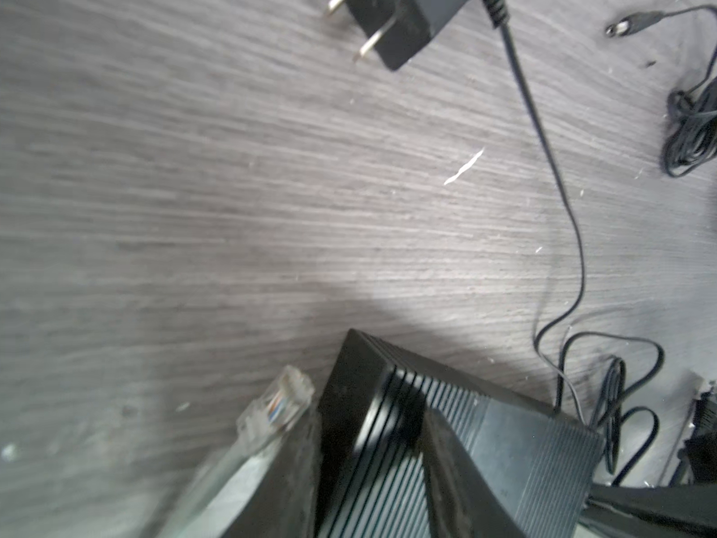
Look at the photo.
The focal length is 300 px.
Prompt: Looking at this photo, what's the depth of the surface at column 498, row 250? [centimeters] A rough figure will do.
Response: 14 cm or so.

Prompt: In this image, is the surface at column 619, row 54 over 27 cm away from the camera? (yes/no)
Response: no

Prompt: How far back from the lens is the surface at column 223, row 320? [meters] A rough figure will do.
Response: Roughly 0.09 m.

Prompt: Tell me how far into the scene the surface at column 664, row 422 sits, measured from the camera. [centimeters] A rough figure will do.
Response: Its depth is about 24 cm.

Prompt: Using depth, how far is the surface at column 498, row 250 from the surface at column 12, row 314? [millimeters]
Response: My estimate is 161 mm.

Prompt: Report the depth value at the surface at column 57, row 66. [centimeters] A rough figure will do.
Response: Its depth is about 7 cm.

